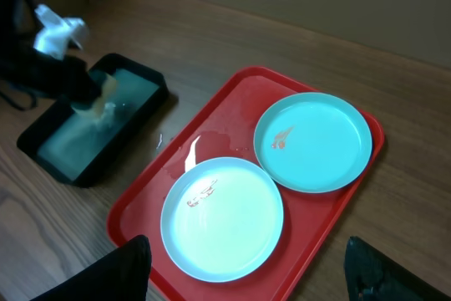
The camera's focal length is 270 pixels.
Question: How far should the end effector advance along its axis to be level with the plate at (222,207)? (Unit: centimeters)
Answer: Close to 27.2 cm.

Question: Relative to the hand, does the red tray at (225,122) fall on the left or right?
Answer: Easy: left.

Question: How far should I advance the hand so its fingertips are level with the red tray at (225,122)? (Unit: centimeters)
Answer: 40.2 cm from the fingertips.

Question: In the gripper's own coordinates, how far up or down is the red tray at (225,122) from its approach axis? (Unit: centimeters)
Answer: For the arm to point straight at the red tray at (225,122), its up/down shift in gripper coordinates is 9.1 cm down.

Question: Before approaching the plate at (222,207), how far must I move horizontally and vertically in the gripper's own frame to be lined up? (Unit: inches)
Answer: Aligning the claw with the plate at (222,207) in the end effector's frame takes 1.6 in left and 7.3 in down.

